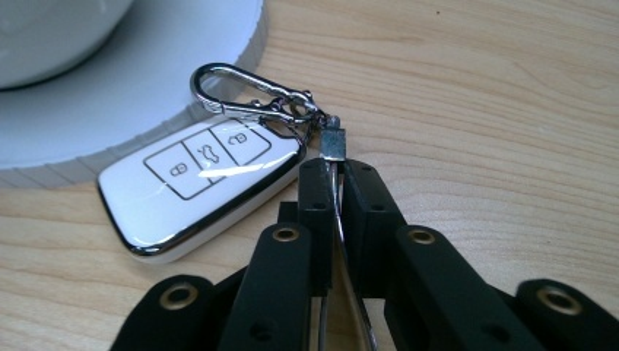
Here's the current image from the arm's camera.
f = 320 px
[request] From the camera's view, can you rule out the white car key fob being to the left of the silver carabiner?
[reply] no
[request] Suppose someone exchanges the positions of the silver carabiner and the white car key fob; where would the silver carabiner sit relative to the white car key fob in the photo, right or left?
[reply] left
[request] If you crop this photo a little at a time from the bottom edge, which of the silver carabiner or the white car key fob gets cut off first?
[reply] the white car key fob
